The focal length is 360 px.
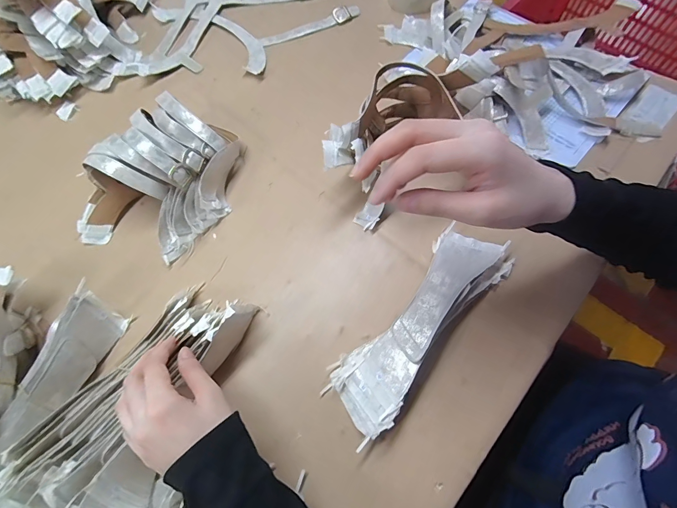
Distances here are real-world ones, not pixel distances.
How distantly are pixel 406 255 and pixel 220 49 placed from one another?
0.458 metres

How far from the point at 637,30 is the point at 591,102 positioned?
0.550 meters

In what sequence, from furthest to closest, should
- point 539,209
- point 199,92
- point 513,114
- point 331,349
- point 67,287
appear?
point 199,92
point 513,114
point 67,287
point 331,349
point 539,209

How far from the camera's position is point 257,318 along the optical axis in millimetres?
407

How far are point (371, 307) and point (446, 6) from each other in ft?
1.553

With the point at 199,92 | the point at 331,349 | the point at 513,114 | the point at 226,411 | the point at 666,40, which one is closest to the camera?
the point at 226,411

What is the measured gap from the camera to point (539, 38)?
55.4 cm

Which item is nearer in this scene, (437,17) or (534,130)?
(534,130)

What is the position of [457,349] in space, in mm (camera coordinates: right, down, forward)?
(129, 104, 387)

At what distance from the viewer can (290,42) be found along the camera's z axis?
0.582 metres

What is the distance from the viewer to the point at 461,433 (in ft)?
1.156

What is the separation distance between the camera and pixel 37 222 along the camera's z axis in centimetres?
47.3

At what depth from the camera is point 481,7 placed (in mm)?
568

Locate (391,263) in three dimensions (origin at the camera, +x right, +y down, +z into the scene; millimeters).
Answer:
(64, 11, 430)

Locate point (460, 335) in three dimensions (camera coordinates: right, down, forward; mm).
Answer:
(134, 90, 392)

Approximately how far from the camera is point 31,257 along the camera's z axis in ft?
1.484

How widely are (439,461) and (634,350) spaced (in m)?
1.088

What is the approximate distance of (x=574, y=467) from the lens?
0.341 meters

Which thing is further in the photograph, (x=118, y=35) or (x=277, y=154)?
(x=118, y=35)

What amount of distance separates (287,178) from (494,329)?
31.9 centimetres

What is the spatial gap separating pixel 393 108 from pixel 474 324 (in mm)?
297

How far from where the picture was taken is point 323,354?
1.286ft

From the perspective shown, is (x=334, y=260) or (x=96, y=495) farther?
(x=334, y=260)
